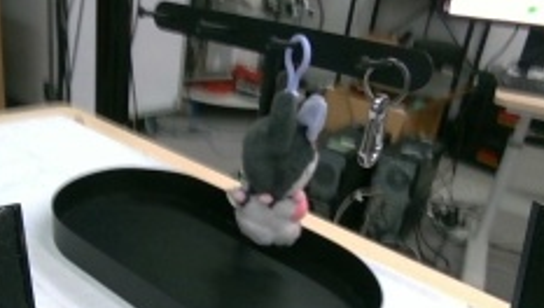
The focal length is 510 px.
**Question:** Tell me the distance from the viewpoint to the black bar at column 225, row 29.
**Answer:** Estimated at 0.40 meters.

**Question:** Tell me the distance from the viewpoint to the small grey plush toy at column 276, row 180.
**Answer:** Estimated at 0.36 meters.

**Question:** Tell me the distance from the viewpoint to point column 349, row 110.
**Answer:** Estimated at 2.66 meters.

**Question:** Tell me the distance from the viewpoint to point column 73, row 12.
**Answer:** Estimated at 1.65 meters.

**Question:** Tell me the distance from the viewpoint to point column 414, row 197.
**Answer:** Estimated at 1.85 meters.

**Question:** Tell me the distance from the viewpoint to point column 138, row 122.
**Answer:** Estimated at 2.70 meters.

